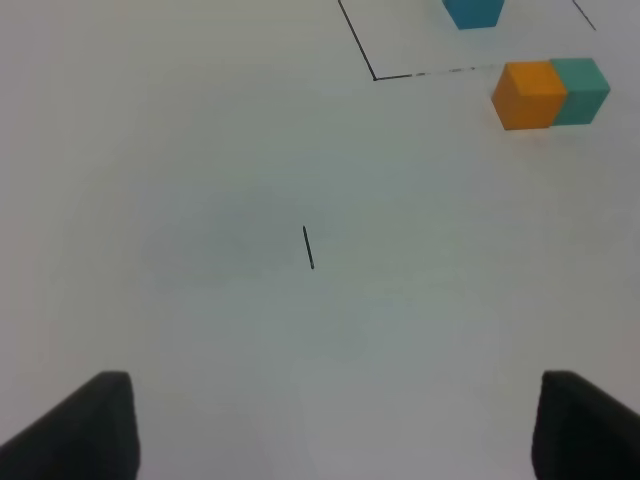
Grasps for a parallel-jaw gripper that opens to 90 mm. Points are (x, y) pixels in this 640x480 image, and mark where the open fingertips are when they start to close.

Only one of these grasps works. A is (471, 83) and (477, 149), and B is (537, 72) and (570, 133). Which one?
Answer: B

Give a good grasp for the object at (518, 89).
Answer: [[495, 78], [590, 126]]

